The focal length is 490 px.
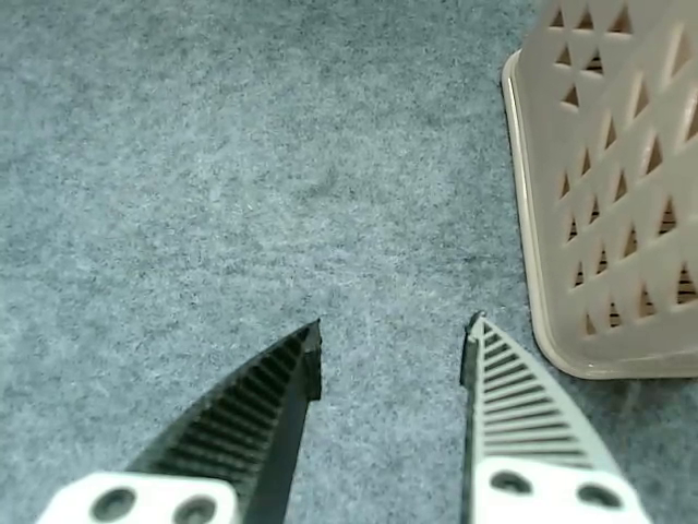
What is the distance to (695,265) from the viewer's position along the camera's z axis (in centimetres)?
10.4

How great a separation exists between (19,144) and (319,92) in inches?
5.06

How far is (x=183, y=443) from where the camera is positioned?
0.08 m

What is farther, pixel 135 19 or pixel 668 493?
pixel 135 19

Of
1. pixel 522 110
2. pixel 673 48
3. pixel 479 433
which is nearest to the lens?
pixel 479 433

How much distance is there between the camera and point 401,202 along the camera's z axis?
20.0 cm

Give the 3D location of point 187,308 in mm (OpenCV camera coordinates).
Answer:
(-61, 17, 186)

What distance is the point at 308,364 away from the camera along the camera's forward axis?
0.375 ft

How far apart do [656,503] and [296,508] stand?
12.1 cm

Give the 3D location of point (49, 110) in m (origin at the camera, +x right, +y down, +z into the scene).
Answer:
(-0.129, -0.065, 0.213)

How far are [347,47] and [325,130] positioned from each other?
0.144 ft

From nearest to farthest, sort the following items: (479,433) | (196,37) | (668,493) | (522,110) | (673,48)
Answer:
(479,433) → (673,48) → (668,493) → (522,110) → (196,37)

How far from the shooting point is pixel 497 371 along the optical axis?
102 millimetres

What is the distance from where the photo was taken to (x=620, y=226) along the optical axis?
0.13m

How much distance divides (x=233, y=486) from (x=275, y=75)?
18.6 cm

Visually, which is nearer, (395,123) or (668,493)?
(668,493)

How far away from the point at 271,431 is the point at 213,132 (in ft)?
0.51

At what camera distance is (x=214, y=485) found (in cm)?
7.1

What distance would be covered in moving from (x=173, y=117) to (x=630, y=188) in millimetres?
176

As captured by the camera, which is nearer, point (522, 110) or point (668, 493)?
point (668, 493)

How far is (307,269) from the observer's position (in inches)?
7.54

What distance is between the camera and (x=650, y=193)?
11.8 cm

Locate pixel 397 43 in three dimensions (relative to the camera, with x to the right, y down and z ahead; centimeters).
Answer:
(2.2, -9.9, 22.4)
